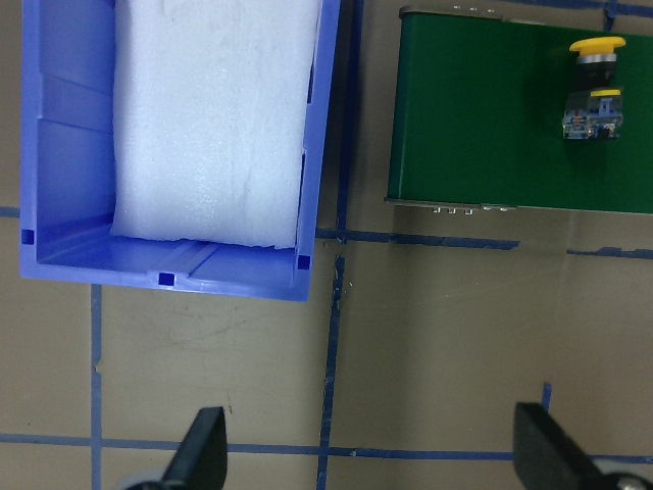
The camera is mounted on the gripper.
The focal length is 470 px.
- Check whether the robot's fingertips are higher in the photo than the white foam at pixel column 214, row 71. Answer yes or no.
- No.
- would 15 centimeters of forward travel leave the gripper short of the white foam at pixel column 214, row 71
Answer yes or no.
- Yes.
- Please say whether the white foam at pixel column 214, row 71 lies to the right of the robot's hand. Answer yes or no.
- No.
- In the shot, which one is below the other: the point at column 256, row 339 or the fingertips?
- The fingertips.
